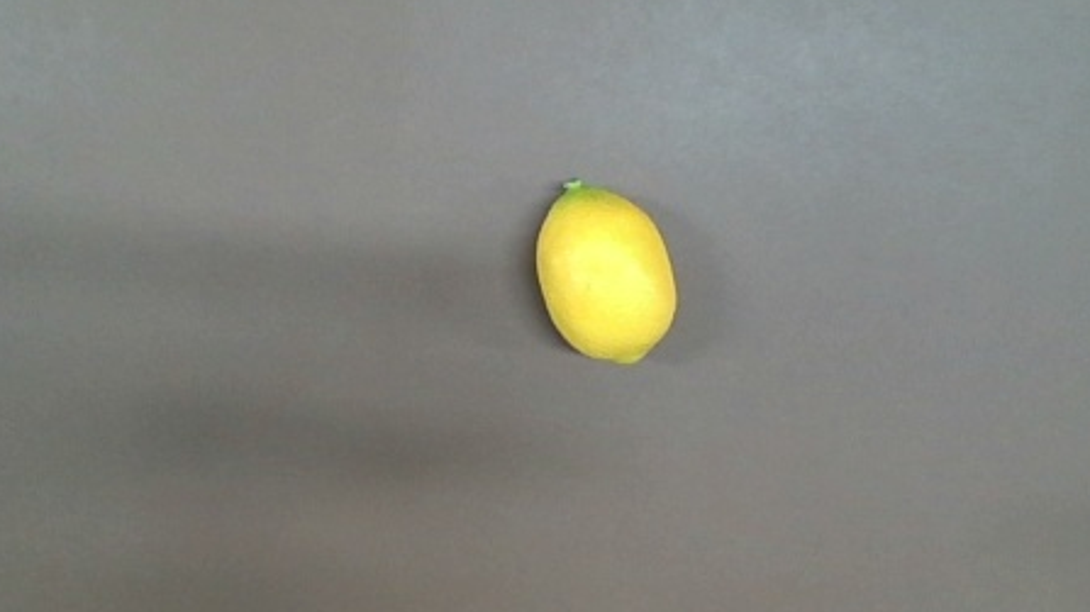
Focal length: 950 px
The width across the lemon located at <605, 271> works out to 2.8 inches.
